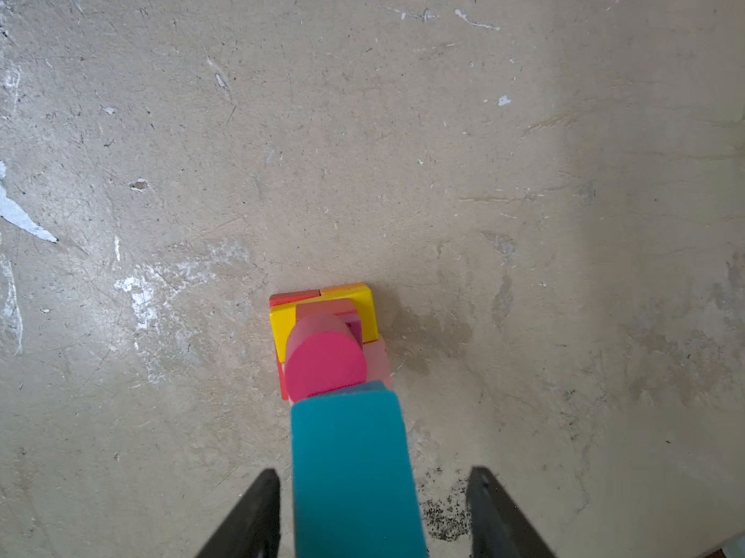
Question: how far do I still have to push forward to be even with the pink block at (325, 361)
Answer: 4.2 centimetres

Question: Which way and how far, horizontally and vertically, to line the fingers up with the pink block at (325, 361)?
Answer: 1.5 centimetres to the left / 0.7 centimetres up

Question: How far is the teal block at (361, 551) from the fingertips, broken down into sideways, up-down and forward-back?
Answer: 0.2 centimetres to the left / 0.0 centimetres down / 1.3 centimetres back

